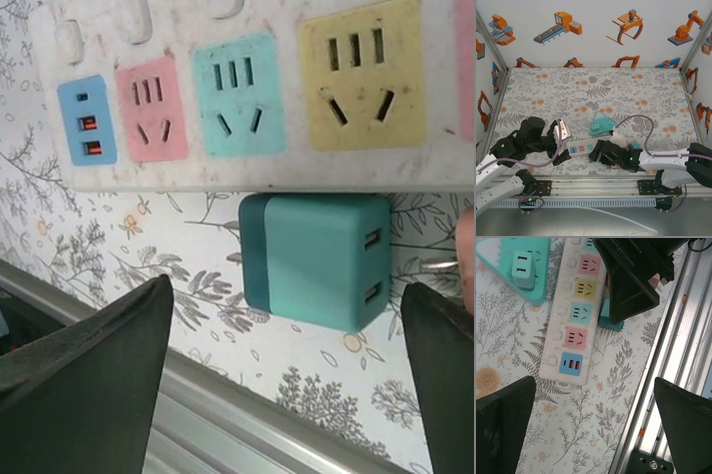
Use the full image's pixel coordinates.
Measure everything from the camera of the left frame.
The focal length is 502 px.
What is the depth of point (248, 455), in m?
0.242
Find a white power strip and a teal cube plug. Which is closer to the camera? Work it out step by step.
White power strip: at (392, 90), depth ≈ 12.0 cm
Teal cube plug: at (314, 260), depth ≈ 15.1 cm
Comparison: 12.0 < 15.1
Closer: white power strip
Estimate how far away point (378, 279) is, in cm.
15.8
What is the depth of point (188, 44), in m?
0.156
